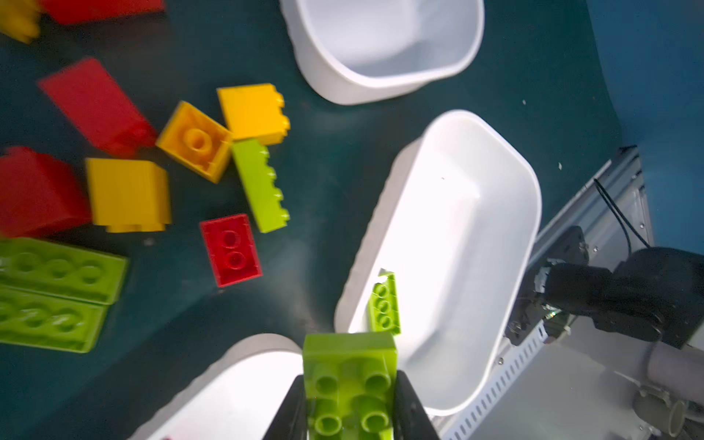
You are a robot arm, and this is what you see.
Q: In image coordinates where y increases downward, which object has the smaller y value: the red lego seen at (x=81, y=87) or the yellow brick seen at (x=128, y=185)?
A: The red lego.
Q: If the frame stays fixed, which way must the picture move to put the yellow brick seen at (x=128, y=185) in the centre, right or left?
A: Right.
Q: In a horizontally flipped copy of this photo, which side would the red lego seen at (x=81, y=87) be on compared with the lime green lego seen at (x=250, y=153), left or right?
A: Right.
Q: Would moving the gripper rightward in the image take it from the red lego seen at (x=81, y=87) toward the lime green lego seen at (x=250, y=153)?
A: Yes.
